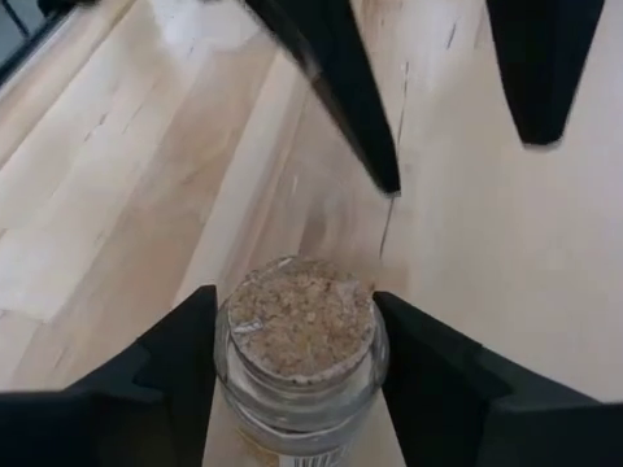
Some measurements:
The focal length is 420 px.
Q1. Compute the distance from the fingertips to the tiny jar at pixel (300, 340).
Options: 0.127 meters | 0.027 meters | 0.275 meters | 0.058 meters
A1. 0.027 meters

